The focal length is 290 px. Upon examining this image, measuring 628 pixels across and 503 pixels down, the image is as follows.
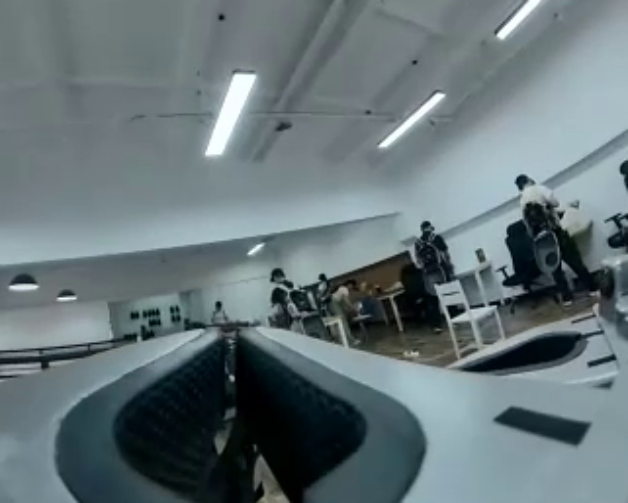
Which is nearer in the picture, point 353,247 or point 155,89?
point 155,89

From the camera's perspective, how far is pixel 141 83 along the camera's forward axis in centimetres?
239.2

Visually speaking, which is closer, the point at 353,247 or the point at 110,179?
the point at 110,179

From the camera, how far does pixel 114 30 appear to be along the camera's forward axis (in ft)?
5.63

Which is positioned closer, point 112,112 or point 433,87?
point 112,112

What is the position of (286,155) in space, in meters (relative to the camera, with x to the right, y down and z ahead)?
(-0.409, -1.574, 4.741)

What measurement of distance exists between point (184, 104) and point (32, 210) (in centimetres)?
242.5

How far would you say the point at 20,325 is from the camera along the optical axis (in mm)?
3004

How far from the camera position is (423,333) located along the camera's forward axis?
16.133 ft

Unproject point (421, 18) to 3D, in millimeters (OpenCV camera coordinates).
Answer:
(1340, -2399, 2666)

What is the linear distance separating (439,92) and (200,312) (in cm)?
441.0

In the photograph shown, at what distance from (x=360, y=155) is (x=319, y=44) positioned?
3.04 m

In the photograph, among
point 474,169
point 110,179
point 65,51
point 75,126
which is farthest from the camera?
point 474,169

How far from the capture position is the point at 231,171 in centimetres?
418.0

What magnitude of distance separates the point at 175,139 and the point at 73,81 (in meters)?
1.61

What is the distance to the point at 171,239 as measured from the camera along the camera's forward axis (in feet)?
11.50

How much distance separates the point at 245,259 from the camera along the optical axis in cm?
487.6

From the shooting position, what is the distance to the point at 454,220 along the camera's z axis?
5.07 meters

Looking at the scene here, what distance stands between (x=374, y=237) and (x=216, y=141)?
3954mm

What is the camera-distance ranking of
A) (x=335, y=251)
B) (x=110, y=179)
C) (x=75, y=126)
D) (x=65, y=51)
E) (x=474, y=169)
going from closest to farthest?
(x=65, y=51) → (x=75, y=126) → (x=110, y=179) → (x=474, y=169) → (x=335, y=251)

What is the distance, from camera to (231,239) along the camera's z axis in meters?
3.95

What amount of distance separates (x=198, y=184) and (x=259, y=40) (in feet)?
7.16

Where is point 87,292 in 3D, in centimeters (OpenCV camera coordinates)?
(-322.3, 76.5, 355.2)
